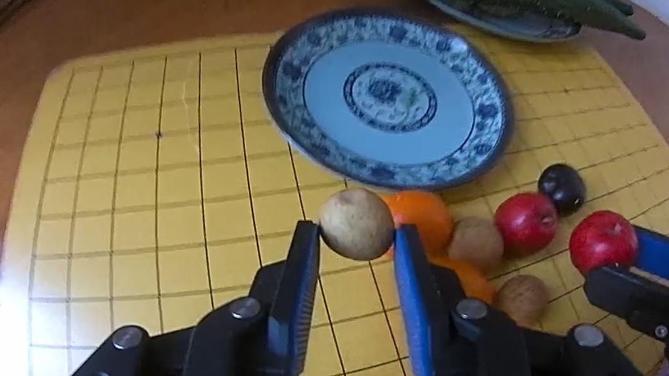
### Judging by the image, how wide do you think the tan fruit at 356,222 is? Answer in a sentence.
In reality, the tan fruit at 356,222 is 2.3 centimetres wide.

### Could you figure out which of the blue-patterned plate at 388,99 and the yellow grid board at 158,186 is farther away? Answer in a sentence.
Between the blue-patterned plate at 388,99 and the yellow grid board at 158,186, the one lying at greater depth is the blue-patterned plate.

